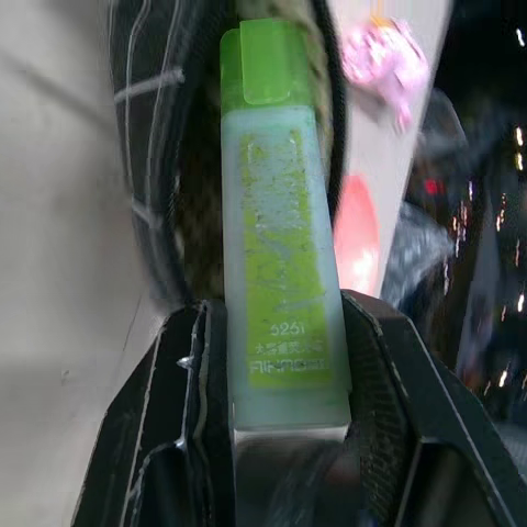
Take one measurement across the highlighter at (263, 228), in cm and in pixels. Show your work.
True size ≈ 2.5 cm
Endpoints: (222, 230), (330, 225)
Size in the image = √((330 - 222)² + (230 - 225)²) = 108 px
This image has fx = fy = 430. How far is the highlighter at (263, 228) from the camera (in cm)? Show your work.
Depth = focal length · true size / size in the image = 430 · 2.5 / 108 = 10.0 cm
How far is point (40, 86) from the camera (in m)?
0.177
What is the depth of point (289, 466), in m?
0.288
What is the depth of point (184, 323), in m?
0.082
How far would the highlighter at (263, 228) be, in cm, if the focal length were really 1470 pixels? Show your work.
Depth = focal length · true size / size in the image = 1470 · 2.5 / 108 = 34.0 cm
